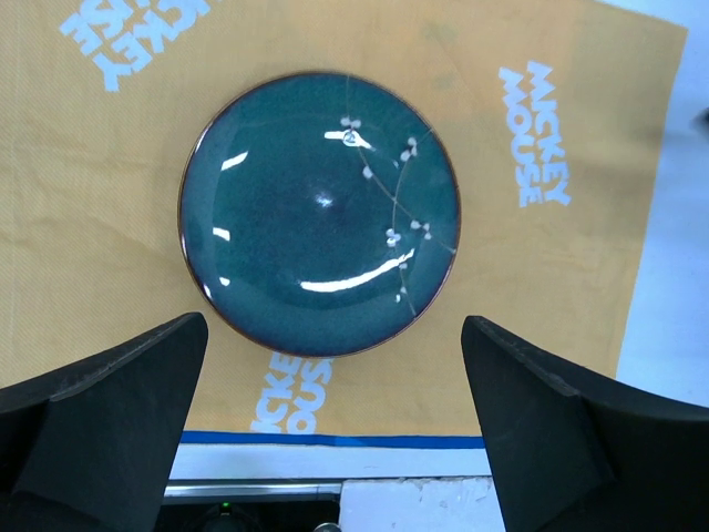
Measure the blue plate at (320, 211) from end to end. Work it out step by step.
True size ≈ 21.0 cm
Opposite edges: (320, 73), (320, 356)
Size in pixels = 356 - 73 = 283 px
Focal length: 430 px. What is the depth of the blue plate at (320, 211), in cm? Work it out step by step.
Distance from the camera = focal length * true size / size in pixels = 430 * 21.0 / 283 = 31.9 cm
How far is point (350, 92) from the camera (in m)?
0.317
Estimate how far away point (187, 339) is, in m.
0.133
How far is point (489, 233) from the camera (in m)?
0.381
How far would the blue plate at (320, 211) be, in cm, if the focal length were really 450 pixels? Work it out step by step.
Distance from the camera = focal length * true size / size in pixels = 450 * 21.0 / 283 = 33.4 cm
